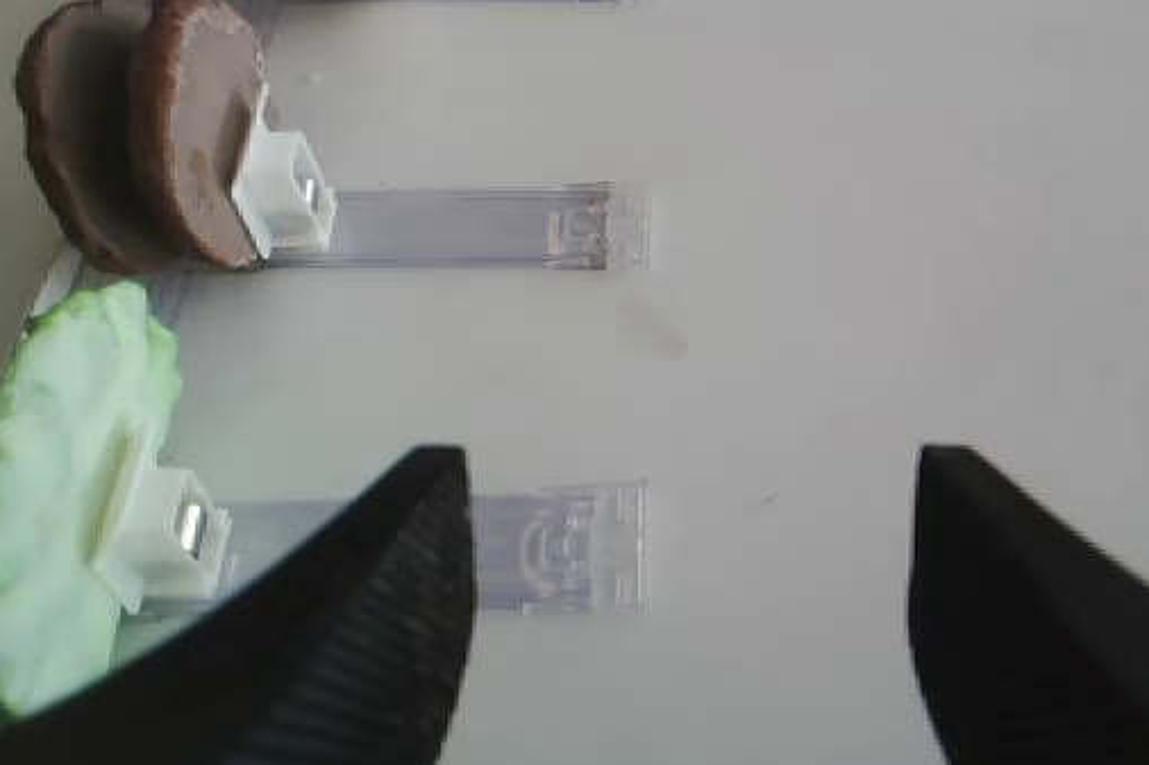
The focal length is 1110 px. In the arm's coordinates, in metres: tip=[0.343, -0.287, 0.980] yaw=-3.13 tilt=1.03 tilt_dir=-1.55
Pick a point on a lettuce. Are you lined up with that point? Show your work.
Lettuce: at (64, 486)
Going straight down, the gripper lands: below the picture
Offset right in the picture ≈ -0.152 m
Offset up in the picture ≈ 0.071 m
Picture right, in the arm's axes = (cos(yaw), sin(yaw)) = (cos(-3.13), sin(-3.13)) = (-1.000, -0.012)
Picture up, in the arm's axes = (-sin(yaw), cos(yaw)) = (0.012, -1.000)
Move = offset right × picture right + offset up × picture up = -0.152 × (-1.000, -0.012) + 0.071 × (0.012, -1.000) = (0.153, -0.069) m
Target = tip + move = (0.343, -0.287) + (0.153, -0.069) = (0.496, -0.356) m
Distance to move = √(0.153² + (-0.069)²) = 0.168 m
Lined up (within 0.02 m)? 0.168 ≥ 0.02, so no
